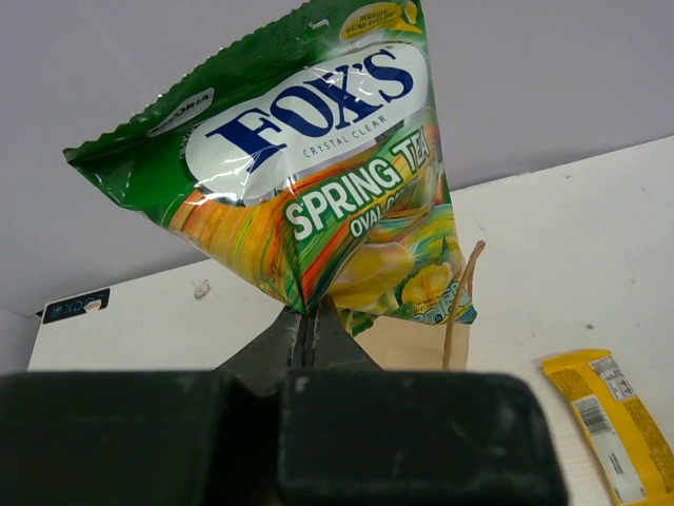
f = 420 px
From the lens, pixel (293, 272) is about 11 centimetres away.
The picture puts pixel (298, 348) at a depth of 10 centimetres.
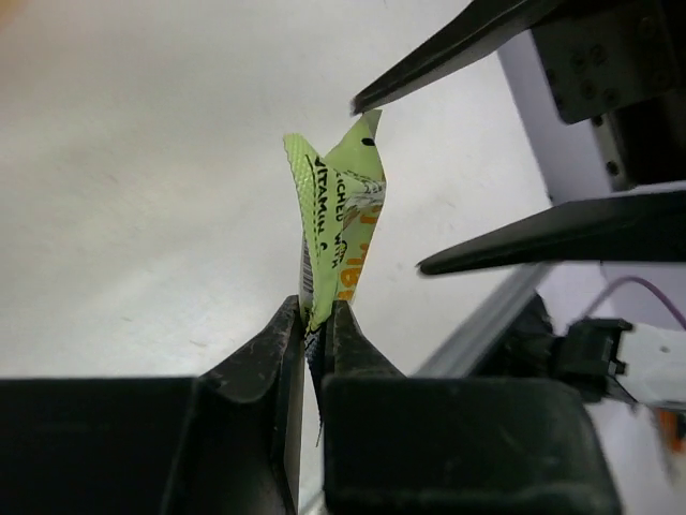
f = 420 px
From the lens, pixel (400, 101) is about 47 centimetres away.
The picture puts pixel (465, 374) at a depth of 48 centimetres.
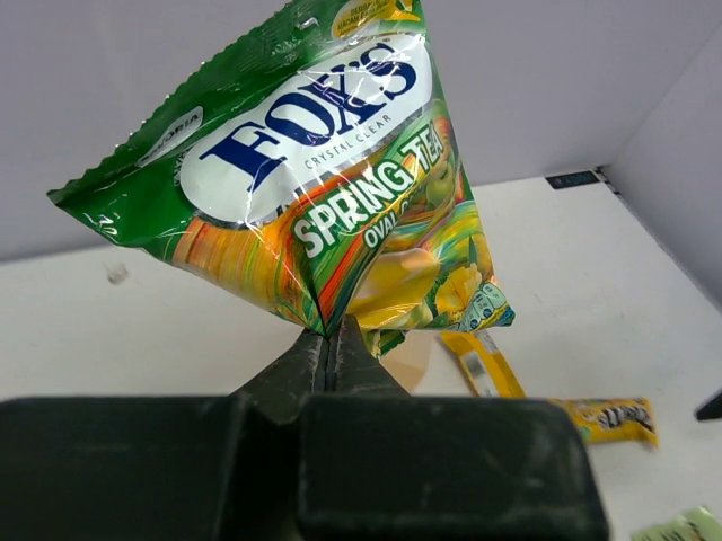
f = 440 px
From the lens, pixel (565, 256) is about 70 centimetres away.
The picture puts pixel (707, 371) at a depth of 60 centimetres.
